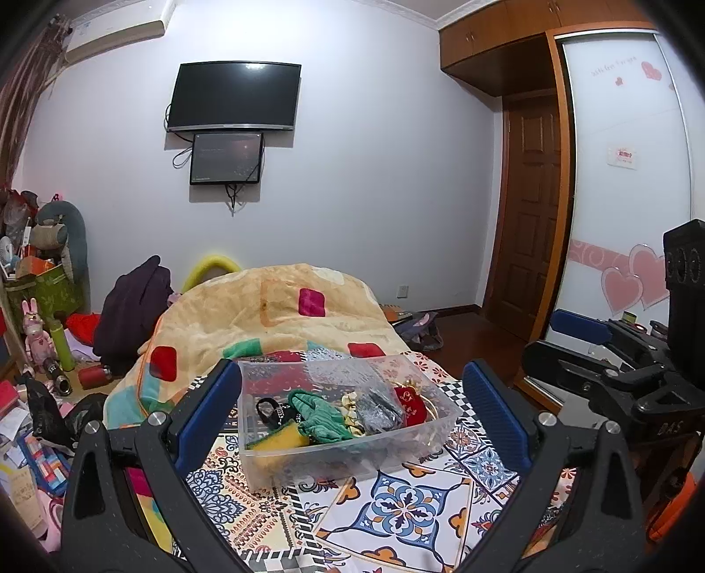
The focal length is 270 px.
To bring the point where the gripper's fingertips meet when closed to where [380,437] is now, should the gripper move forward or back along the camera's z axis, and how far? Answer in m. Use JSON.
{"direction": "forward", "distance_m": 0.114}

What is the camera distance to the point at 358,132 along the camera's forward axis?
59.79 inches

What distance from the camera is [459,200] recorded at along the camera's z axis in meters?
1.98

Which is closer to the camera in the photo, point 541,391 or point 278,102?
point 541,391

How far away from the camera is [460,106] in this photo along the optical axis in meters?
1.72

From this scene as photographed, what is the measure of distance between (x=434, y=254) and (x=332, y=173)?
3.288 feet

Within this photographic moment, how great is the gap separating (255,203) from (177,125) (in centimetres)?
67.8

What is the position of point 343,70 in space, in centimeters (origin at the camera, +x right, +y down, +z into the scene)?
(-6.6, -137.1, 133.9)

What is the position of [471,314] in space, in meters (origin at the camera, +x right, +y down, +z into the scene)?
(1.107, 0.285, 2.367)

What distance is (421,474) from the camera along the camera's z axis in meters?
0.27

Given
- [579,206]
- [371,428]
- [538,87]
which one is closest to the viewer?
[371,428]

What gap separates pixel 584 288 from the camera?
0.91 m

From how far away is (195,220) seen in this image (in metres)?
1.33

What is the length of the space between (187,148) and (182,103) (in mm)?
278

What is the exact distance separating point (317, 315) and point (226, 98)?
50.75 inches

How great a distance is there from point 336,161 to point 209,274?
102.0 cm

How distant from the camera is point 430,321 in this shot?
5.273 feet

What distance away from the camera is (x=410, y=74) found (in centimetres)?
149.7

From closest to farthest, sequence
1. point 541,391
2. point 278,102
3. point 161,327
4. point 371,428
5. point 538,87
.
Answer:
1. point 371,428
2. point 161,327
3. point 541,391
4. point 278,102
5. point 538,87

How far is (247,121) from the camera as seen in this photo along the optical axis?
1196mm

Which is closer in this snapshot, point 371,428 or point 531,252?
point 371,428

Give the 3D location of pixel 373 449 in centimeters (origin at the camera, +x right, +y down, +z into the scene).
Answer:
(2.2, 17.4, 24.8)

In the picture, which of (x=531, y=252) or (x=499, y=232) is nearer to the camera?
(x=531, y=252)

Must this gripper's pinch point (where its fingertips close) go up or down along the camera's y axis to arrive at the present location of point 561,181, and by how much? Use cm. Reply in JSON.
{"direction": "up", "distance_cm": 52.8}

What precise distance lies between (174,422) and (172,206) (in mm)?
1603

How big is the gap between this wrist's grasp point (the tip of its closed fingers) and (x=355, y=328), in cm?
67.1

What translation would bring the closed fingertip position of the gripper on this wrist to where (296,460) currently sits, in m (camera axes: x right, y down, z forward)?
(-0.054, 0.134, 0.085)
